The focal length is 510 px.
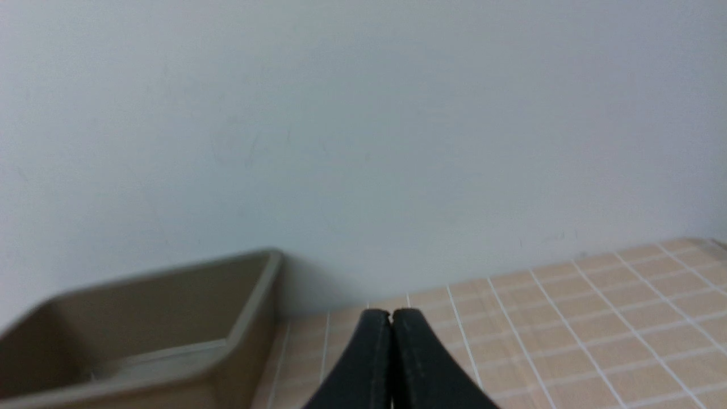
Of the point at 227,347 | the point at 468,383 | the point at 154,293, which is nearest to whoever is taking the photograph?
the point at 468,383

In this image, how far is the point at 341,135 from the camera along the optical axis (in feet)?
1.78

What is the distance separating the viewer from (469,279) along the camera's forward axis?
60.2 cm

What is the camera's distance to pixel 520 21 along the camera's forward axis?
499 millimetres

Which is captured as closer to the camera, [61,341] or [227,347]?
[227,347]

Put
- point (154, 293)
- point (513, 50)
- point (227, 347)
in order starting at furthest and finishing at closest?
point (154, 293) → point (513, 50) → point (227, 347)

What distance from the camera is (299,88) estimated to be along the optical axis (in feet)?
1.72

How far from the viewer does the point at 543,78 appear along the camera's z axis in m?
0.52

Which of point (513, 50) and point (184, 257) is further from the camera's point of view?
point (184, 257)

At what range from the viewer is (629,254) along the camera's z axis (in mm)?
575

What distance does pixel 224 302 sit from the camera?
1.939ft

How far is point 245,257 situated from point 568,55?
39.9 centimetres

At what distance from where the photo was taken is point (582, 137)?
0.54 m

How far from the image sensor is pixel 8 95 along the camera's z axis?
0.53m

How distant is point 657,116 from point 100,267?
0.64 metres

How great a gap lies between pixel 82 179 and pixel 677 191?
0.65 meters

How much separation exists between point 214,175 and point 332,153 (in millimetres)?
131

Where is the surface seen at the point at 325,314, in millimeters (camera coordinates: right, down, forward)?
(-58, 120, 610)

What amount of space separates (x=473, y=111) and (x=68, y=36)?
1.342 feet

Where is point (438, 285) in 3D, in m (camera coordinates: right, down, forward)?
(0.075, 0.084, 0.603)

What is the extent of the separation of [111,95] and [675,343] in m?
0.57

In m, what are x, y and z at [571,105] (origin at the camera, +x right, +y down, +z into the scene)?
(0.202, -0.111, 0.529)

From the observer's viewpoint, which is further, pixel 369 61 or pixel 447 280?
pixel 447 280
